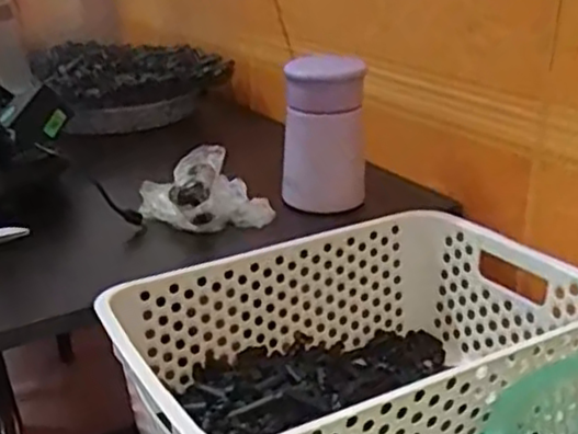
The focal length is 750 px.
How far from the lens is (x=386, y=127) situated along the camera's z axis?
73.7 centimetres

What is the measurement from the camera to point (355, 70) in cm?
62.0

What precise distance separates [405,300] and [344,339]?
6.5cm

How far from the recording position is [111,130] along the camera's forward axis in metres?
0.867

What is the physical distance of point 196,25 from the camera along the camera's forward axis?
119.8cm

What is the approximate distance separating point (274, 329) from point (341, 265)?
0.254 ft

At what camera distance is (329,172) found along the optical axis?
695mm

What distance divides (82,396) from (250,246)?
108.3 cm

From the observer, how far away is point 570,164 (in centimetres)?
59.6

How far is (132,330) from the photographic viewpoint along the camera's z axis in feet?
1.742

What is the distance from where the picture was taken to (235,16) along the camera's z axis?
112.2cm

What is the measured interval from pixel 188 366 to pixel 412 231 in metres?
0.221

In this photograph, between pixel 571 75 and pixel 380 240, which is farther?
pixel 380 240

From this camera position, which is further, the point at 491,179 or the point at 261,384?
the point at 491,179

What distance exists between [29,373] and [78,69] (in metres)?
0.836

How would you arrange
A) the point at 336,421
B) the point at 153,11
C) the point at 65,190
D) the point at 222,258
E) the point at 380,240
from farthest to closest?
the point at 153,11, the point at 65,190, the point at 380,240, the point at 222,258, the point at 336,421

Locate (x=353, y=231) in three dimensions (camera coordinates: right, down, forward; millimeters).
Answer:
(52, 12, 620)

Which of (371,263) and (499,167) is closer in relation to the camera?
(371,263)

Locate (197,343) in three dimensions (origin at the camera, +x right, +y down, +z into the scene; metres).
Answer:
(-0.068, 0.095, 0.560)

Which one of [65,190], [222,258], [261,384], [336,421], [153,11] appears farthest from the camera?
[153,11]

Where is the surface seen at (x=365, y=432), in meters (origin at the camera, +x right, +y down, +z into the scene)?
(0.041, 0.116, 0.407)

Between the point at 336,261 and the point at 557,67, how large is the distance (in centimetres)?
22.3

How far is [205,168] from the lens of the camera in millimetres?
645
